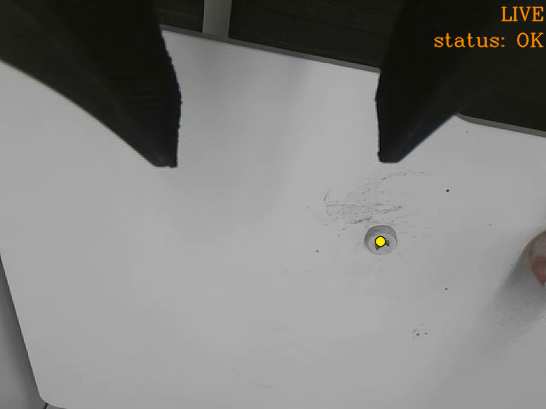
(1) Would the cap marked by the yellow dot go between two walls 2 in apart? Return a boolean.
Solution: true
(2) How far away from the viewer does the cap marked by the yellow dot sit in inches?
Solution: 16
